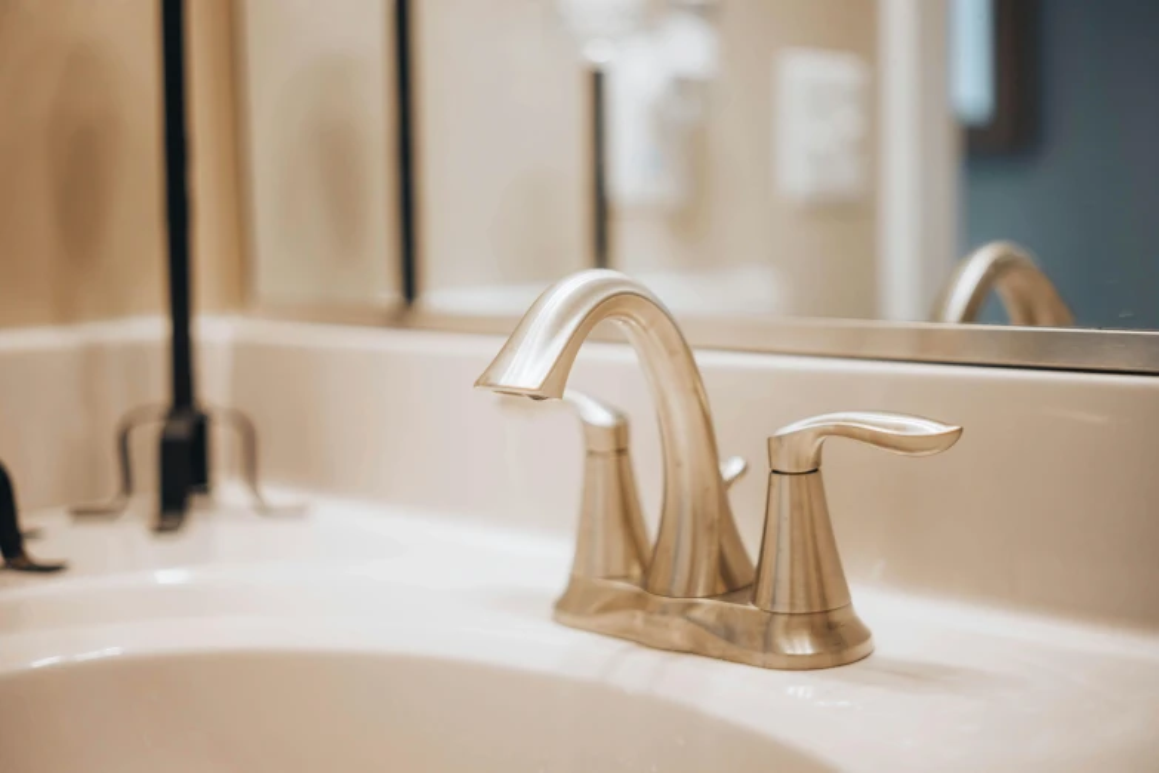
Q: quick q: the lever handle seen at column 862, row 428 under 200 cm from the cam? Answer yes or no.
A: yes
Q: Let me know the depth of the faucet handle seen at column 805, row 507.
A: 74.4 cm
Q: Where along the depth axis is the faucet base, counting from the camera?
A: 76.2 cm
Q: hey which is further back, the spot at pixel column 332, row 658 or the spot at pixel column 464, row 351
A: the spot at pixel column 464, row 351
